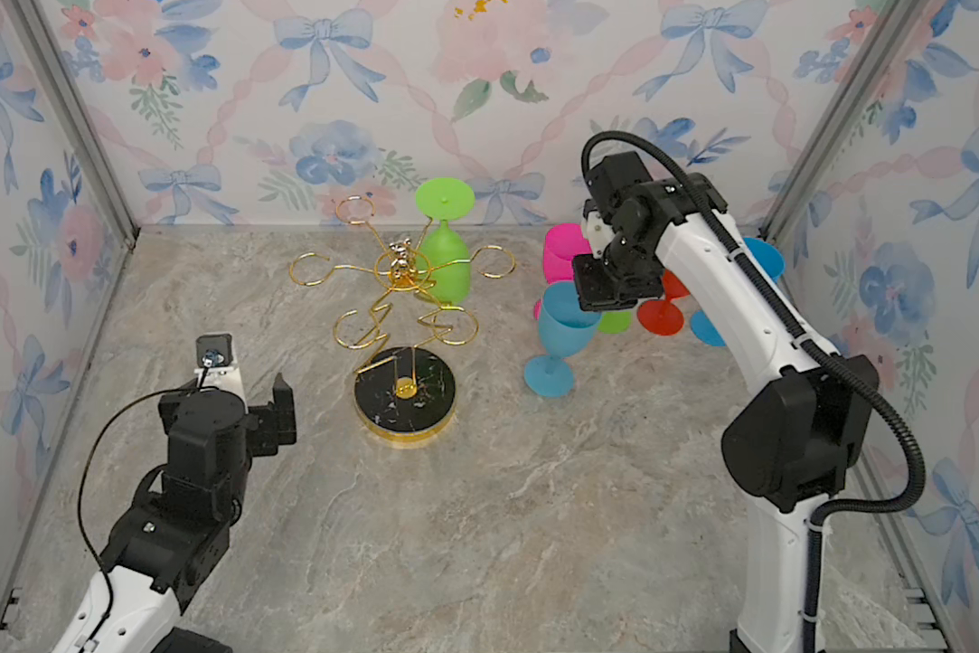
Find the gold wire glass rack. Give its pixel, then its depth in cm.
(405, 393), 99.9 cm
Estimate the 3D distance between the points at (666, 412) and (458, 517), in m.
0.352
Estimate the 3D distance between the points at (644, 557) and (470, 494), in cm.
23.6
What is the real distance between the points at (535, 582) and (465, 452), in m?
0.195
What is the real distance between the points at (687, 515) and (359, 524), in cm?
43.9
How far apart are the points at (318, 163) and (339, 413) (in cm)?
43.9
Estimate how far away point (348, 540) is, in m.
0.880
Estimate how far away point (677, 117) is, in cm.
109.0
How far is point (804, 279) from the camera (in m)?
1.202
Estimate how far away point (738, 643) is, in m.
0.681
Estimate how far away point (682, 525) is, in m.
0.897
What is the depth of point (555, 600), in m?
0.836
